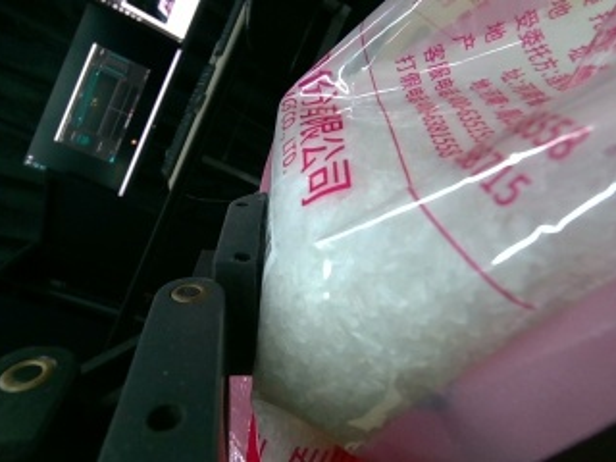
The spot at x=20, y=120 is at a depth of 1.6 metres.
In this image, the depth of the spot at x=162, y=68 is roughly 1.4 metres.
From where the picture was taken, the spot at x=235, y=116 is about 1.8 metres away.
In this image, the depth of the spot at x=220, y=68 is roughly 1.2 metres.
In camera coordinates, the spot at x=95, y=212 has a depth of 1.5 metres.
